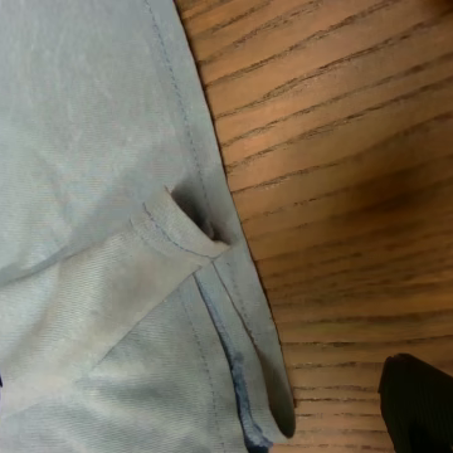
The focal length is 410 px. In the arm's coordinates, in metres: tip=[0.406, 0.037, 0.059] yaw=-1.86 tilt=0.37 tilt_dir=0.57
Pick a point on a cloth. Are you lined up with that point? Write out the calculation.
Cloth: at (0, 118)
Where the gripper would land: (237, 284)
Offset right in the picture ≈ -0.106 m
Offset up in the picture ≈ 0.064 m
Picture right, in the arm's axes = (cos(yaw), sin(yaw)) = (cos(-1.86), sin(-1.86)) = (-0.285, -0.958)
Picture up, in the arm's axes = (-sin(yaw), cos(yaw)) = (0.958, -0.285)
Move = offset right × picture right + offset up × picture up = -0.106 × (-0.285, -0.958) + 0.064 × (0.958, -0.285) = (0.092, 0.083) m
New position = tip + move = (0.406, 0.037) + (0.092, 0.083) = (0.498, 0.120) m
Distance to move = √(0.092² + 0.083²) = 0.124 m
Lined up (within 0.02 m)? 0.124 ≥ 0.02, so no
